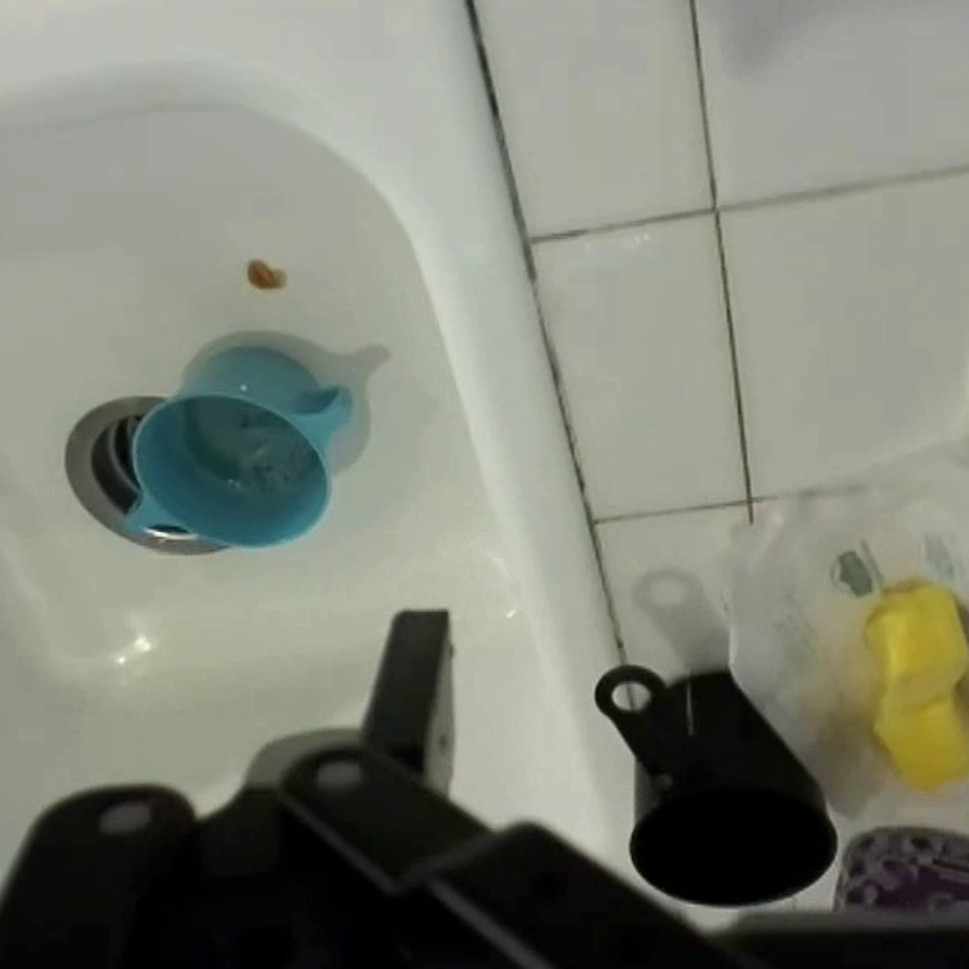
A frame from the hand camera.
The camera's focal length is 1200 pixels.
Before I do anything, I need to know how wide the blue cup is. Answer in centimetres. 9
